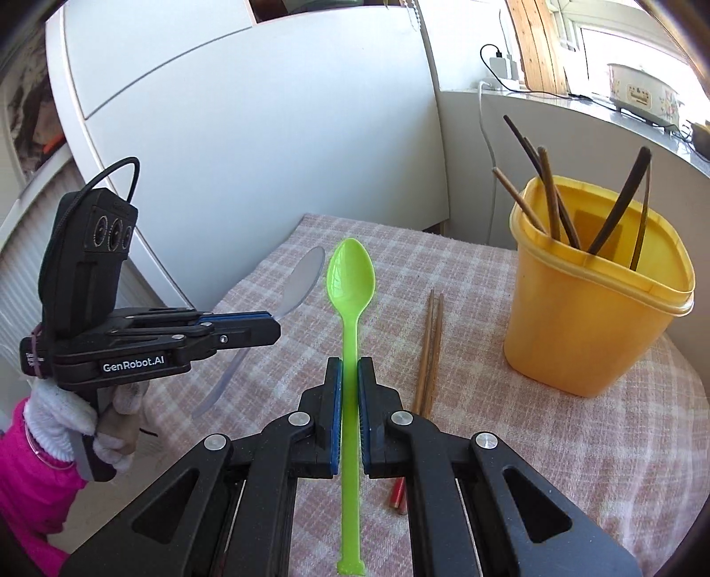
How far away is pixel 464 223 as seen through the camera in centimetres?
57.4

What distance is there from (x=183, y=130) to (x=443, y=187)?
1.762 ft

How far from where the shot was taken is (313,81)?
0.339 meters

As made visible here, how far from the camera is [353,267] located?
0.494 ft

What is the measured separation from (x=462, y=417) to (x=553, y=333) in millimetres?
97

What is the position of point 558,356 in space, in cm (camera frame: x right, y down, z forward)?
(15.0, 4.5, 15.0)

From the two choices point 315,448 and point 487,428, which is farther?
point 487,428

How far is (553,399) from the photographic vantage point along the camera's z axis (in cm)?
16.9

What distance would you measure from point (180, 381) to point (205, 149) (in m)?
0.336

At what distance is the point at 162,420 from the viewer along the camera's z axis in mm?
242

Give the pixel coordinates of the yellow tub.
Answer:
(590, 320)

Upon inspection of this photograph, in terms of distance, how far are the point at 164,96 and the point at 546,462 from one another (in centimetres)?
60.9

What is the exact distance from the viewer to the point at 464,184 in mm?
507

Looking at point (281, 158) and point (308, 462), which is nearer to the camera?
point (308, 462)

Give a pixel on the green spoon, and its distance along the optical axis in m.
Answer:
(351, 275), 0.148 m

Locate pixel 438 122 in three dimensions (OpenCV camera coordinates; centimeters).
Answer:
(18.4, -35.7, 46.5)

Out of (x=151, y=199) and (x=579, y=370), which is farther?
(x=151, y=199)

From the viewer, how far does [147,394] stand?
27.3cm

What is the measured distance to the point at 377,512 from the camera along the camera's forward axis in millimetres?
149
